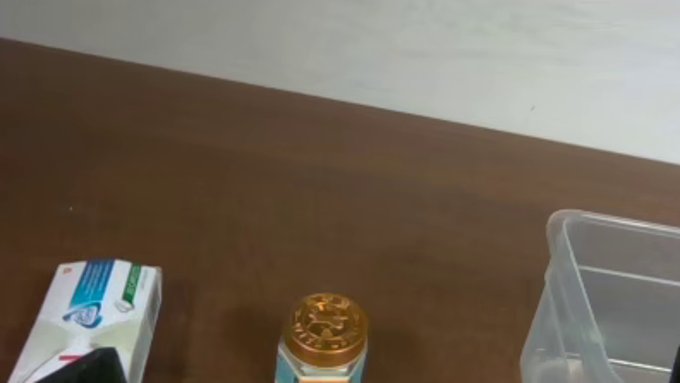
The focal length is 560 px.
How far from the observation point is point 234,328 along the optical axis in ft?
1.072

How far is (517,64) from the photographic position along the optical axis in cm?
57.5

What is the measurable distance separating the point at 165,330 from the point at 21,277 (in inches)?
3.74

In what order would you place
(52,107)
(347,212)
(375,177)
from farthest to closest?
(52,107)
(375,177)
(347,212)

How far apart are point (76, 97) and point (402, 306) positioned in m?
0.383

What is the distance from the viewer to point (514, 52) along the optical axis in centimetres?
56.9

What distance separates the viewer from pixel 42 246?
37.0 cm

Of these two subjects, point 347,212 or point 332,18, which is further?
point 332,18

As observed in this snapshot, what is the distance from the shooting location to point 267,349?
316mm

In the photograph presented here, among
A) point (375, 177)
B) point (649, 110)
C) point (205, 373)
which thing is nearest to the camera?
point (205, 373)

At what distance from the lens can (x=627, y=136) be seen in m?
0.595

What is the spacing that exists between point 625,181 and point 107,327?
491 mm

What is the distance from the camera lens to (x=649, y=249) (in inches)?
11.15

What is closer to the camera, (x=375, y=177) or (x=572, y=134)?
(x=375, y=177)

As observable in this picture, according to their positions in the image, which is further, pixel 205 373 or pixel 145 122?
pixel 145 122

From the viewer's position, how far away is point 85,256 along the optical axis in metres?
0.366

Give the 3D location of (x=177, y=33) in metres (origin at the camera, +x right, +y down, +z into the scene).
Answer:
(-0.171, -0.169, 0.615)

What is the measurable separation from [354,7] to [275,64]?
0.354 ft

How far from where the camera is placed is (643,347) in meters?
0.317

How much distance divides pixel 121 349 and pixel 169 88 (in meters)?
0.379

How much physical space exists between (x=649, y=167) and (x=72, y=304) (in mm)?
562

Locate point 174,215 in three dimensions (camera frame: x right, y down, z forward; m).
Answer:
(-0.116, 0.017, 0.412)

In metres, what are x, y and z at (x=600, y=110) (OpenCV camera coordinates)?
(0.288, -0.089, 0.585)
